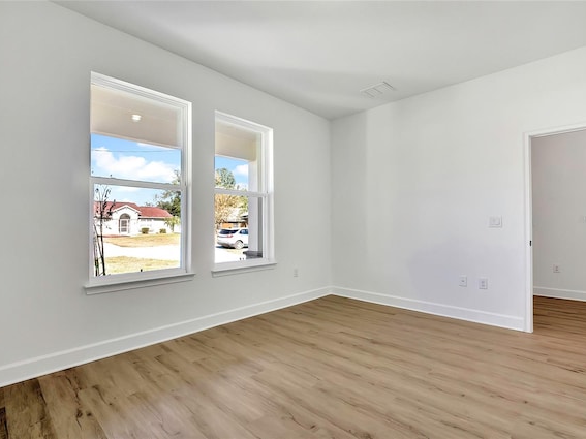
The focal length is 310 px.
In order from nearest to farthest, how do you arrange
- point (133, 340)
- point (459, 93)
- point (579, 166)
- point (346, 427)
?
point (346, 427)
point (133, 340)
point (459, 93)
point (579, 166)

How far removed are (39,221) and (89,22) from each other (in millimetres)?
1704

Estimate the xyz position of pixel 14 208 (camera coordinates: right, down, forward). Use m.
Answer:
(-2.00, -0.08, 2.17)

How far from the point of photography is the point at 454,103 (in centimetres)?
384

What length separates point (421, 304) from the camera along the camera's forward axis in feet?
13.3

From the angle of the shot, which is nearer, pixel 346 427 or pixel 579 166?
pixel 346 427

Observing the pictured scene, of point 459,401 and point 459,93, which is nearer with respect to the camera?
point 459,401

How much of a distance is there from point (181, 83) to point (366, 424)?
3310 mm

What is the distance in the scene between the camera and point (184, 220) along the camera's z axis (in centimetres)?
325

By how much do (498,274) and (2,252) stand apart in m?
4.56

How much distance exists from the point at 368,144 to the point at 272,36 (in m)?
2.31

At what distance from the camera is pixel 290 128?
4435mm

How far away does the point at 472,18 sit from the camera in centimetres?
259

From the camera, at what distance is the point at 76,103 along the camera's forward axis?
97.5 inches

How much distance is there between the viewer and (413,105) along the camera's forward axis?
4169mm

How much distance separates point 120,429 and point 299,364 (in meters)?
1.29

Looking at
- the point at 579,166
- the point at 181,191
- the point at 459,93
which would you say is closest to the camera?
the point at 181,191

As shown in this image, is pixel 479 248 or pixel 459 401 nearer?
pixel 459 401

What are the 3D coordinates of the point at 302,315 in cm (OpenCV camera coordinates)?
(11, 119, 382)

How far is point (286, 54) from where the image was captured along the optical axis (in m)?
3.10

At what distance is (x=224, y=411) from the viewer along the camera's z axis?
6.04 ft

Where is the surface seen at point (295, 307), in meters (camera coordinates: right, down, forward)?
(0.03, 1.20, 4.21)

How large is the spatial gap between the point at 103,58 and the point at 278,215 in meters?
2.53
